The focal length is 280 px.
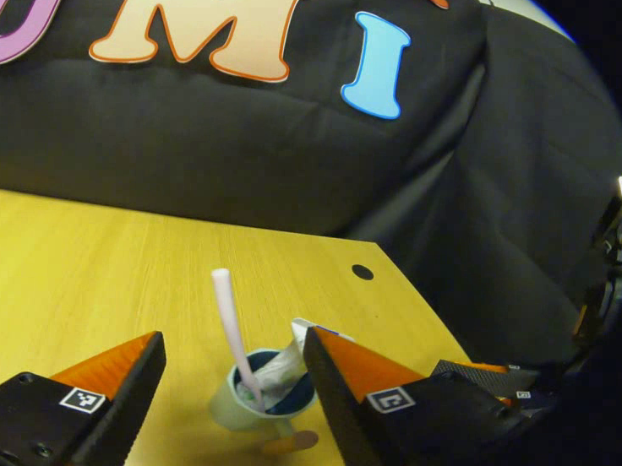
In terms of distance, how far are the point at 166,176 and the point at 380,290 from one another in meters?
0.53

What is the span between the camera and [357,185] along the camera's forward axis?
2.087ft

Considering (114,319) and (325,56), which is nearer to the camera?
(114,319)

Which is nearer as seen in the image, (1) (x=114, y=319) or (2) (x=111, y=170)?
(1) (x=114, y=319)

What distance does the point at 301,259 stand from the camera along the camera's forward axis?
562 millimetres

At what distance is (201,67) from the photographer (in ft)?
1.15

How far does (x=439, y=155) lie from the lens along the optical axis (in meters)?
0.65

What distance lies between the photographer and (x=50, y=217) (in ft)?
1.08

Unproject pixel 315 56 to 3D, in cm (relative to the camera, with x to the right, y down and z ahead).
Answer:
(3.5, -36.7, 40.8)

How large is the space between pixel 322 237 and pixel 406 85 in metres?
0.47

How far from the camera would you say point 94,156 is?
0.36 meters

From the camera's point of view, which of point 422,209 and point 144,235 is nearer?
point 144,235

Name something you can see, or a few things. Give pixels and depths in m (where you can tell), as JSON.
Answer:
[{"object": "tan coaster", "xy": [299, 442]}, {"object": "pale cup", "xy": [246, 412]}, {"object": "white toothpaste tube", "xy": [289, 365]}, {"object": "yellow desk", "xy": [35, 294], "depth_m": 0.207}, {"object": "light toothbrush", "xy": [230, 318]}]

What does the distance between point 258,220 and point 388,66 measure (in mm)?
496

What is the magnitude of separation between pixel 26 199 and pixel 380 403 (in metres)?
0.66

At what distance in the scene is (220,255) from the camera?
45.9cm

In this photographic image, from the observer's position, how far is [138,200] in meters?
0.47

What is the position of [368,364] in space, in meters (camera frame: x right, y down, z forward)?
(0.031, 0.069, 0.113)
